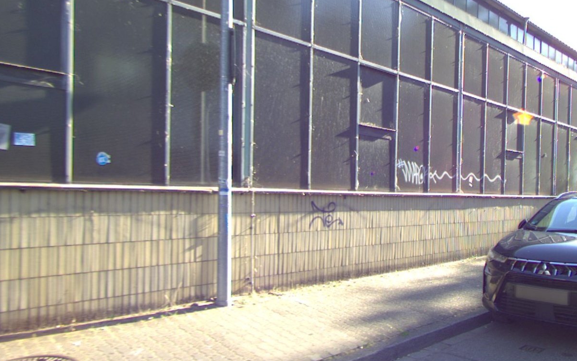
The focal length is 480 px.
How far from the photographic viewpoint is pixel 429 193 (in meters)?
8.27

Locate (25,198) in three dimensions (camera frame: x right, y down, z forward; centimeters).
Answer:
(-227, 15, 432)

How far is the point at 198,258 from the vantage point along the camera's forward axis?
5390 millimetres

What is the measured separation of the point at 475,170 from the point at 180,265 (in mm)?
6674

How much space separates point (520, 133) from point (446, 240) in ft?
13.0

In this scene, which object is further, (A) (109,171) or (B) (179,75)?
(B) (179,75)

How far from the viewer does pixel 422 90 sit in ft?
27.3

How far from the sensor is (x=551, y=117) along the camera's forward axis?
12.0 meters

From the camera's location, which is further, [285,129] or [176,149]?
[285,129]

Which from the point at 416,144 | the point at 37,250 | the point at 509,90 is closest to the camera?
the point at 37,250

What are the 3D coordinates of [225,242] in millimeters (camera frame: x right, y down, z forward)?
(-687, 657, 5291)

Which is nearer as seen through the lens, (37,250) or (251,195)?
(37,250)

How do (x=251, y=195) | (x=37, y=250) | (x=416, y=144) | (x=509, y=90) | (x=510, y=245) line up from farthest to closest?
(x=509, y=90) > (x=416, y=144) > (x=251, y=195) > (x=510, y=245) > (x=37, y=250)

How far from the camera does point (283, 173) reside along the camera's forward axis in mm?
6280

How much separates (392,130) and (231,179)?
344 cm

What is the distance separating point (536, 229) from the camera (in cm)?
554

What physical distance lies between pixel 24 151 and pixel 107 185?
2.47 feet

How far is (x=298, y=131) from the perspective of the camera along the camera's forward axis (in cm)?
639

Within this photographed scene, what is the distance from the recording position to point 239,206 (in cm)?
572

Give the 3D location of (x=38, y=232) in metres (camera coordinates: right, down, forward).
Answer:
(-2.19, 0.44, 4.36)

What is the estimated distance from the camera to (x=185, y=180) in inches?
212

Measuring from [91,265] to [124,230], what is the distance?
440 millimetres

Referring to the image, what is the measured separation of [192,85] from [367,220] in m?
3.28
